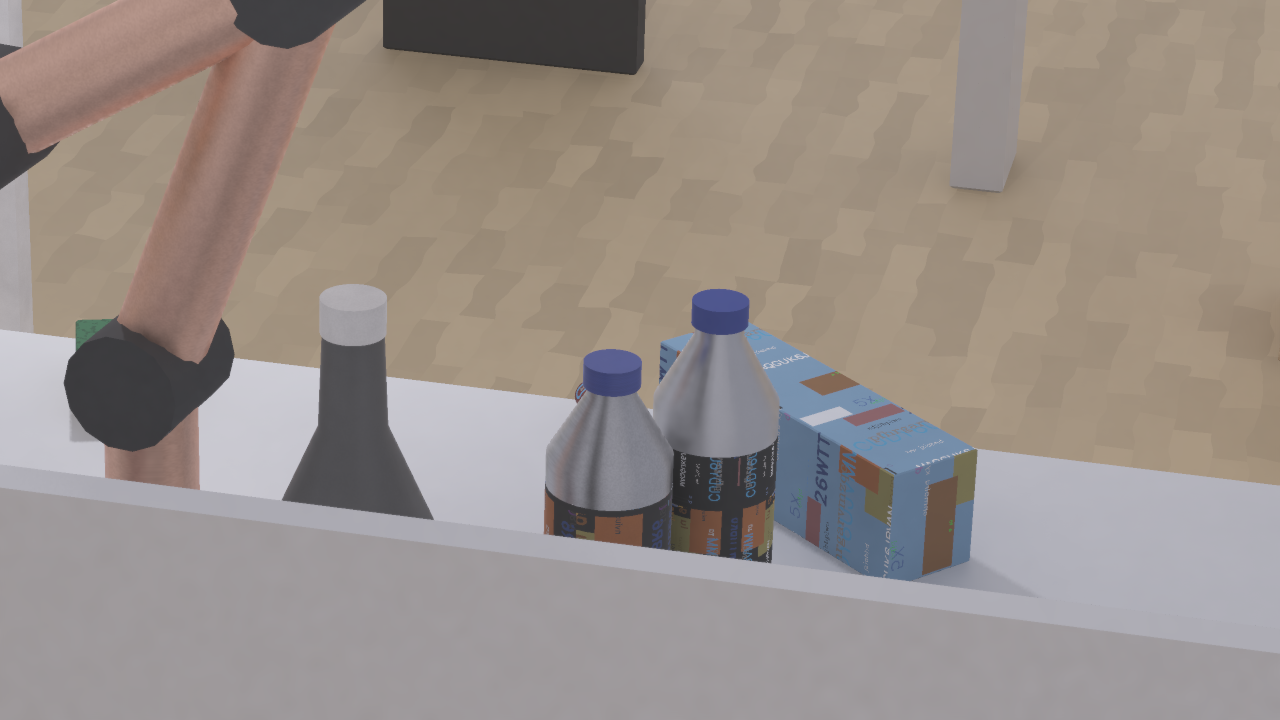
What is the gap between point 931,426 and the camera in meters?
2.197

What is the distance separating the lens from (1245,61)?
5129 millimetres

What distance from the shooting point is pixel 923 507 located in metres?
2.163

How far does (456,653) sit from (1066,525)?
721mm

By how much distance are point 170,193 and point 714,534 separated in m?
0.343

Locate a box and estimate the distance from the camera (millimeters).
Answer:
(861, 469), 2162 millimeters

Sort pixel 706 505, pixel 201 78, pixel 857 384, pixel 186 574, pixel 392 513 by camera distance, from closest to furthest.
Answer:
pixel 186 574 → pixel 392 513 → pixel 706 505 → pixel 857 384 → pixel 201 78

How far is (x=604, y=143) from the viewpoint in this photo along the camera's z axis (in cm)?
479.8

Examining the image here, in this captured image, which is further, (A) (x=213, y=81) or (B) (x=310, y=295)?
(B) (x=310, y=295)

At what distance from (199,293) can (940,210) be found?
2.723m

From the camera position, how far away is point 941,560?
2.188 meters

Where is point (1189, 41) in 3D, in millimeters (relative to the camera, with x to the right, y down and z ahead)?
(721, -418, 5191)

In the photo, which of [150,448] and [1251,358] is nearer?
[150,448]

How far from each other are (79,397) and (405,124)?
9.319ft

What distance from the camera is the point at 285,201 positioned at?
4.602 m

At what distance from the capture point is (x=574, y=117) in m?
4.874

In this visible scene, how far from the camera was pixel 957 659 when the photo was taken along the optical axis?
1.551 meters

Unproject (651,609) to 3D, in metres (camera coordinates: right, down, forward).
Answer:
(0.005, 0.099, 1.571)
